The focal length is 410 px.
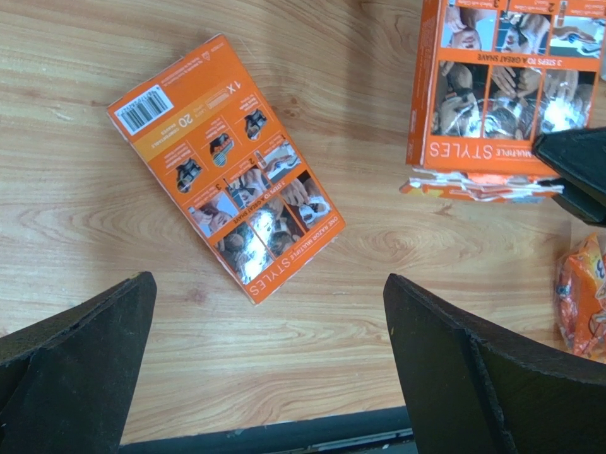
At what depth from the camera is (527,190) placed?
264mm

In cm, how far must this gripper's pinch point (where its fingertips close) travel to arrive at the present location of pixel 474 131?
16.1

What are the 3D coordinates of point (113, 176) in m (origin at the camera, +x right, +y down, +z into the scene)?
(-0.135, -0.036, 0.281)

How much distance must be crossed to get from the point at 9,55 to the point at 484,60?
288 mm

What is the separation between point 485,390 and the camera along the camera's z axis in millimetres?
81

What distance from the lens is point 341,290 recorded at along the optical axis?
1.242 ft

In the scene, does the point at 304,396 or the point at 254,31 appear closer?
the point at 254,31

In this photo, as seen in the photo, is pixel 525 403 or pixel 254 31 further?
pixel 254 31

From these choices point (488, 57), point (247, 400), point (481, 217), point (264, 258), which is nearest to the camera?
point (488, 57)

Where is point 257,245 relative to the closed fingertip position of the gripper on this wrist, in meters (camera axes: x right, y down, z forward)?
(-0.022, -0.006, 0.158)

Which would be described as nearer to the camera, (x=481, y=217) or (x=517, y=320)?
(x=481, y=217)

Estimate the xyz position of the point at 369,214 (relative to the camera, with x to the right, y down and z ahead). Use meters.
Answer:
(0.060, -0.011, 0.386)

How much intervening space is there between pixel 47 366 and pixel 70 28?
0.268 metres

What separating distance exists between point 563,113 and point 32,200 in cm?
33.3

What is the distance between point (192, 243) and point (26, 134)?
0.133 metres

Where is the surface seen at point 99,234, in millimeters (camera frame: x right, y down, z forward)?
(-145, 5, 280)

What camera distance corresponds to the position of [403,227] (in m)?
0.405

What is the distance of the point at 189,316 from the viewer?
1.033 ft

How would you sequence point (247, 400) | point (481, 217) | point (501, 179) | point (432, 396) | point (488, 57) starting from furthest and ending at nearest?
point (481, 217), point (247, 400), point (501, 179), point (488, 57), point (432, 396)

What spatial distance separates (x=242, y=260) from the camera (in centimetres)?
30.3

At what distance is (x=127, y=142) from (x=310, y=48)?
0.170 metres

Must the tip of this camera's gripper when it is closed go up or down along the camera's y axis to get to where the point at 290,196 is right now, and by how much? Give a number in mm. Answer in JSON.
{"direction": "up", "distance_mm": 44}

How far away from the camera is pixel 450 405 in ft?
0.317

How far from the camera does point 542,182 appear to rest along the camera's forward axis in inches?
10.44

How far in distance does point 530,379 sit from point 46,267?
11.40 inches

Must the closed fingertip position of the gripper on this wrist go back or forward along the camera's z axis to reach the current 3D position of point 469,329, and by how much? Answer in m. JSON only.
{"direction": "back", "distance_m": 0.054}

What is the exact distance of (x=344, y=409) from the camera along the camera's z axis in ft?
1.283
